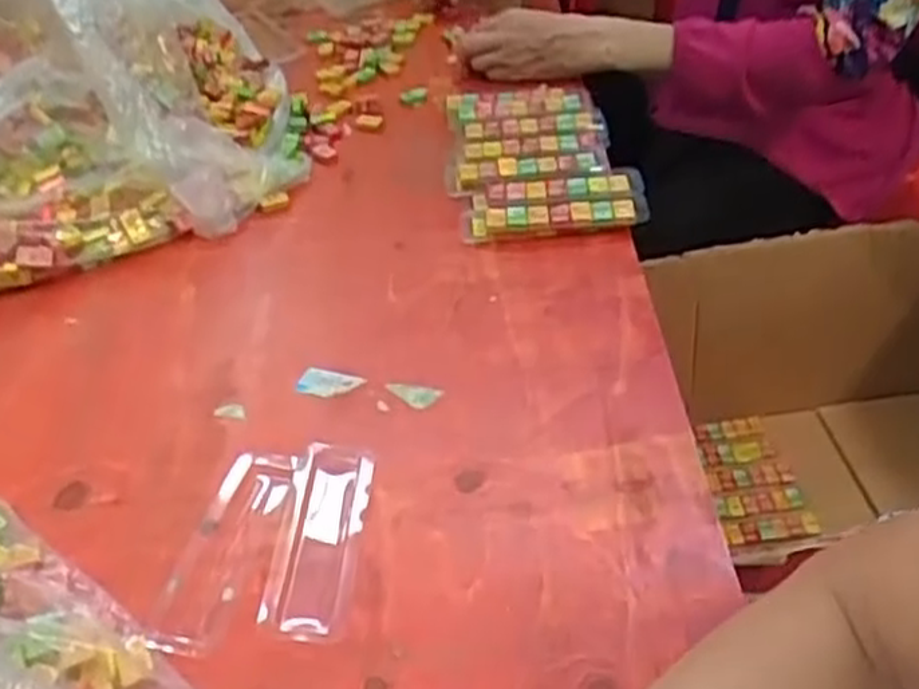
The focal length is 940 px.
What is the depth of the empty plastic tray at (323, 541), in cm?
53.8
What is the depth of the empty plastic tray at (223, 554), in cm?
53.6
